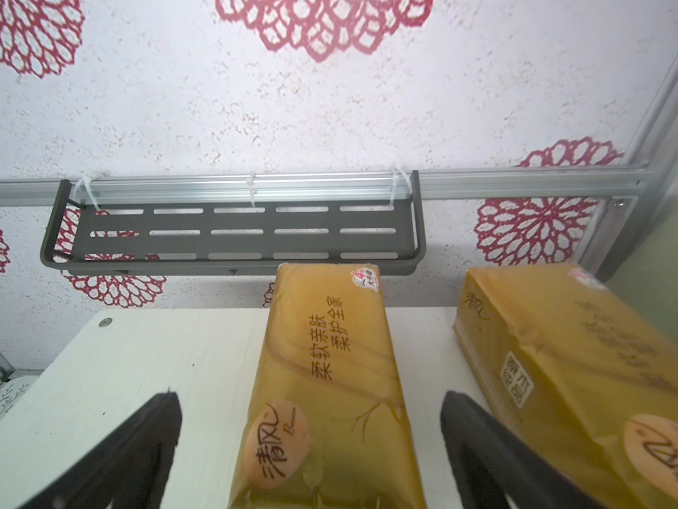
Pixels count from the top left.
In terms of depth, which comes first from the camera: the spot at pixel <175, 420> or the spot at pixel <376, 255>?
the spot at pixel <175, 420>
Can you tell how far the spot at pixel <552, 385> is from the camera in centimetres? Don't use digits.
sixteen centimetres
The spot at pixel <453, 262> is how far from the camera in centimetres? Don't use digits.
fifty-two centimetres
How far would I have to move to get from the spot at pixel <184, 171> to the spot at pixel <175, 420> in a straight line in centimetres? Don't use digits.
forty centimetres
